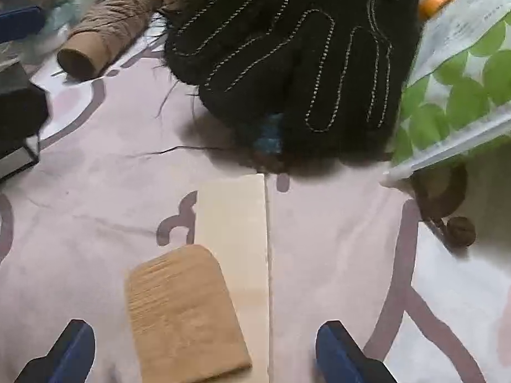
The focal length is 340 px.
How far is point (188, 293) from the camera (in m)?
0.14
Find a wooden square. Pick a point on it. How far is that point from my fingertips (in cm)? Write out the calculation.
Where the fingertips would meet: pixel (209, 328), depth ≈ 12.9 cm
Wooden square: pixel (183, 322), depth ≈ 13.6 cm
Forward = object depth − fingertip depth = 13.6 − 12.9 = 0.7 cm
Right of the fingertips ≈ -1.1 cm
Down from the fingertips ≈ -0.1 cm
Total distance = √(forward² + right² + down²) = √(0.7² + (-1.1)² + (-0.1)²) = 1.3 cm
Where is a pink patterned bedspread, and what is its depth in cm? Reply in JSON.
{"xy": [475, 327], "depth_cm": 11.9}
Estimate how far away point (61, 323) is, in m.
0.16
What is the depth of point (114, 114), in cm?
23.4
